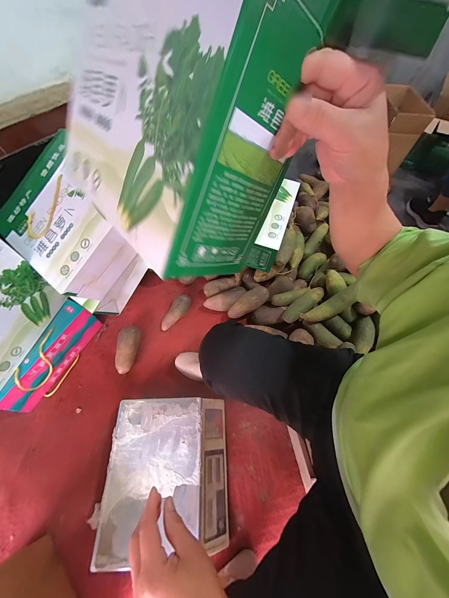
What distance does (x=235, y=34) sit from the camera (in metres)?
0.14

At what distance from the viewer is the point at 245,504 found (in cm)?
60.6

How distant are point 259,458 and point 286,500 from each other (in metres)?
0.12

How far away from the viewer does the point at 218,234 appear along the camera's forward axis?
0.25 m

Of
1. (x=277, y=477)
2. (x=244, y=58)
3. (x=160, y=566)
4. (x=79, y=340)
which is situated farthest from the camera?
(x=79, y=340)

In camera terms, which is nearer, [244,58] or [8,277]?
[244,58]

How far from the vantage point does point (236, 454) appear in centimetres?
66.5

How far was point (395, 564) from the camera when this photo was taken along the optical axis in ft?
0.71

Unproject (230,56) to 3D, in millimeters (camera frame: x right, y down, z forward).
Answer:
(4, -164, 150)

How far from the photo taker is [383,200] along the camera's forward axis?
26.2 cm

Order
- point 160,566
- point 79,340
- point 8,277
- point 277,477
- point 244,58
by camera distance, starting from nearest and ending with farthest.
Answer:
1. point 244,58
2. point 160,566
3. point 8,277
4. point 277,477
5. point 79,340

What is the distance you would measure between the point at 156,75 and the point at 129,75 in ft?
0.22

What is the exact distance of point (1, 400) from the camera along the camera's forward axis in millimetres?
607

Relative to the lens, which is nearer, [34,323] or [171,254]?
[171,254]

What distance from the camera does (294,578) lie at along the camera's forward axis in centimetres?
33.4

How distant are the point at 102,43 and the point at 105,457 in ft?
2.89

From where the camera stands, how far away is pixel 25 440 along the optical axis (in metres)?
0.66

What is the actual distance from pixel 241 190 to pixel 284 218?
62.5 cm

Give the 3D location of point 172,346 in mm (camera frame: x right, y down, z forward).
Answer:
(-191, 174, 815)

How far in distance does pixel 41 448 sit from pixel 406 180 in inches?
85.32

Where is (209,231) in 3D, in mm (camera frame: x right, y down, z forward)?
(-16, -72, 237)

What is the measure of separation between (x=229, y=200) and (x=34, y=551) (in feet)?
2.80

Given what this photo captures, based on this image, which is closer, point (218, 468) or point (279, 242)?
point (218, 468)
